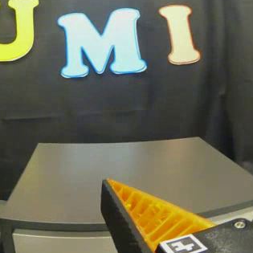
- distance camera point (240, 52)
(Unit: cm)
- 101.5 centimetres.
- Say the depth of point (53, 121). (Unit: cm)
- 105.5 centimetres.
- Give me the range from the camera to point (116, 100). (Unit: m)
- 1.095 metres.
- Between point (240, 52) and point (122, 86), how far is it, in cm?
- 54.3 centimetres.
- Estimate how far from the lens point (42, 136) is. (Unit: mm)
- 1051 millimetres.
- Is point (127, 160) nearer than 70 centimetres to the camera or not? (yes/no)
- Yes.
